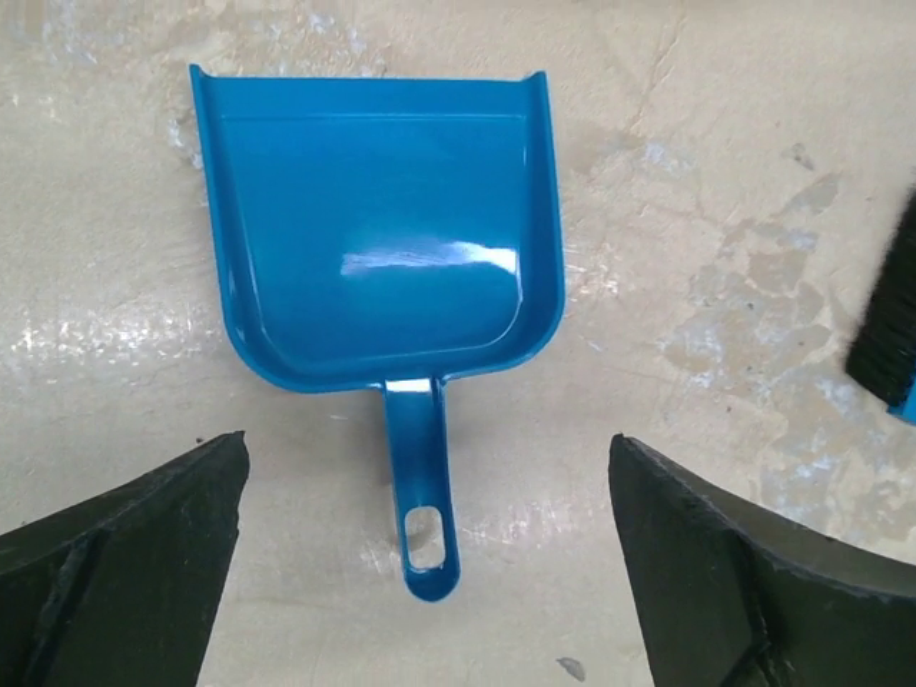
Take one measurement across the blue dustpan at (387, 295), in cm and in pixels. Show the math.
Physical size ≈ 18.1 cm
Opposite edges: (369, 79), (412, 593)
Size in pixels = √((412 − 369)² + (593 − 79)²) = 516 px
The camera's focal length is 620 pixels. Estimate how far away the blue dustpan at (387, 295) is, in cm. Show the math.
Distance from the camera = focal length × physical size ÷ size in pixels = 620 × 18.1 ÷ 516 = 21.7 cm
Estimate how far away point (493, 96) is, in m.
0.23
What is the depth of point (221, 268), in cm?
20.1
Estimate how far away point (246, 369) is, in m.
0.22
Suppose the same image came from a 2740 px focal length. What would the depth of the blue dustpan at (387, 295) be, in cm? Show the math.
Distance from the camera = focal length × physical size ÷ size in pixels = 2740 × 18.1 ÷ 516 = 96.1 cm
